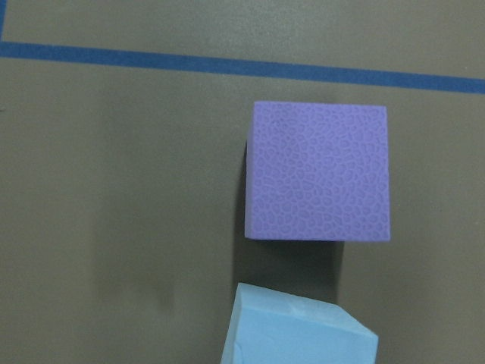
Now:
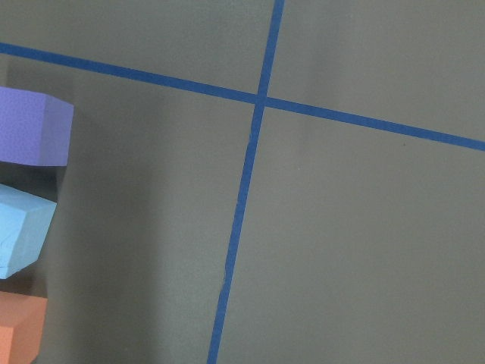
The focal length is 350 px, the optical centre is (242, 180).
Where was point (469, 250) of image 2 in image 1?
out of view
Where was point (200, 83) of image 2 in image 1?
out of view
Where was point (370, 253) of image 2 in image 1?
out of view
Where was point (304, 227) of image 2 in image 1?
out of view
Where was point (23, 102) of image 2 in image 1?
[351, 125]
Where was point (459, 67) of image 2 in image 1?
out of view
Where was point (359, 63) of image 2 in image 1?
out of view
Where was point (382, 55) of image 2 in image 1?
out of view
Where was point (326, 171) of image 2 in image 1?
out of view
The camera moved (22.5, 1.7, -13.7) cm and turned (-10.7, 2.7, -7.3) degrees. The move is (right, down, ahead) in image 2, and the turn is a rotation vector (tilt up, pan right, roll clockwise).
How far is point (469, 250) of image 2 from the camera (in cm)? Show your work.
In image 1: out of view, so can't triangulate
Estimated depth ≈ 40.0 cm
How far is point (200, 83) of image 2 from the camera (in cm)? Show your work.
In image 1: out of view, so can't triangulate
Estimated depth ≈ 35.7 cm
